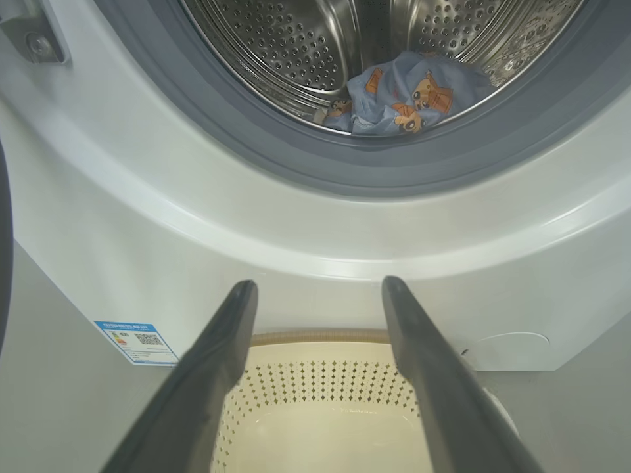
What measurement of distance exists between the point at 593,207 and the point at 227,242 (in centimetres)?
28.7

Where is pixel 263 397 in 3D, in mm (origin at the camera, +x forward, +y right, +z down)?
(402, -65, 199)

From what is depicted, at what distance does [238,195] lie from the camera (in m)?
0.25

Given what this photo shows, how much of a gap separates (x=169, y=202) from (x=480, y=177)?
0.23m

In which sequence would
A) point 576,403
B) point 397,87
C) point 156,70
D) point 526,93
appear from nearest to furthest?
point 156,70
point 526,93
point 397,87
point 576,403

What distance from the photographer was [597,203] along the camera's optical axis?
0.23 meters

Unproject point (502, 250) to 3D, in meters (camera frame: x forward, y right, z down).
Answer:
(0.263, 0.156, 0.012)

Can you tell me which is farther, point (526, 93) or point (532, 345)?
point (532, 345)

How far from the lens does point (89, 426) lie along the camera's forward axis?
1.300 feet

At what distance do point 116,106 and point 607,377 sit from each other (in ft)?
2.15

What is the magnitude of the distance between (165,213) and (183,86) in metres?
0.10

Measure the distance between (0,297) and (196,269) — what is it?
0.13 metres

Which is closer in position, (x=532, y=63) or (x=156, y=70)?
(x=156, y=70)

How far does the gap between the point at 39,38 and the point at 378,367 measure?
394 millimetres

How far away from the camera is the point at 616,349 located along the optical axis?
462 millimetres

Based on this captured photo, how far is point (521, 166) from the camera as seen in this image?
223mm

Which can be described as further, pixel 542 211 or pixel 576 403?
pixel 576 403

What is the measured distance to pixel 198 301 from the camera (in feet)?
1.03

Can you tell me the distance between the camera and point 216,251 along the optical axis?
265 mm

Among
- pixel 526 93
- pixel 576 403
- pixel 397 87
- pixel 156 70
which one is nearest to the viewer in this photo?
pixel 156 70

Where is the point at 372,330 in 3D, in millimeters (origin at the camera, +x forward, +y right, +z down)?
(343, 60, 100)

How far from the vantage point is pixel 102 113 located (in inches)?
7.90

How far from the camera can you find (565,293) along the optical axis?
11.59 inches
